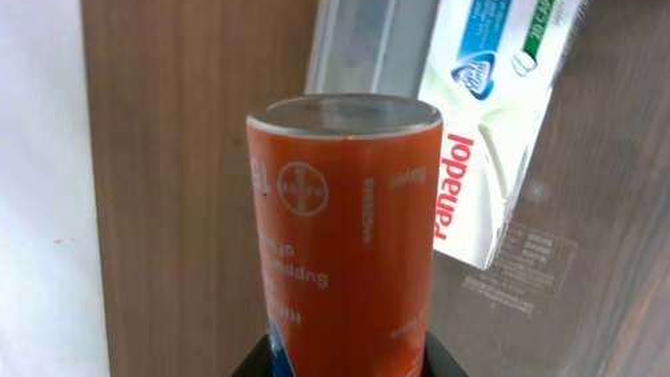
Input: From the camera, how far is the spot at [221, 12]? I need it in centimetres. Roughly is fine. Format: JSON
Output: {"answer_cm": 27}
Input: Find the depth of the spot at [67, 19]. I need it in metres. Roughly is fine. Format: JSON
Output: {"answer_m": 0.34}
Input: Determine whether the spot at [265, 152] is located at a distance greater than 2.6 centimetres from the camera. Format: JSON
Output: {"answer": true}
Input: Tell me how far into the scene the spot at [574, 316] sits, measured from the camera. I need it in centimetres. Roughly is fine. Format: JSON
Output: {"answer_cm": 20}
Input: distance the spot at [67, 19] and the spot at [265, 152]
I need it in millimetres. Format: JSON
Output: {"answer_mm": 365}
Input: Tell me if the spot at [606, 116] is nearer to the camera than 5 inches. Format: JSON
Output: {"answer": false}
